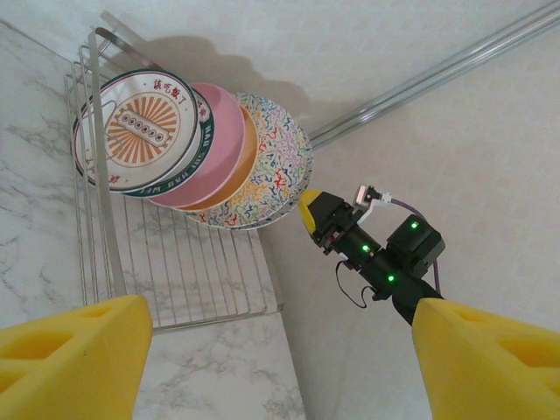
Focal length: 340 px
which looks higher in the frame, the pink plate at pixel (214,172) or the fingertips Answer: The pink plate at pixel (214,172).
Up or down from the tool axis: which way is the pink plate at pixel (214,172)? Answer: down
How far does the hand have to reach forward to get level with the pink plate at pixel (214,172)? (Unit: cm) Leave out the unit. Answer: 36.7
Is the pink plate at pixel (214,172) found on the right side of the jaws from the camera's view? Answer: No.
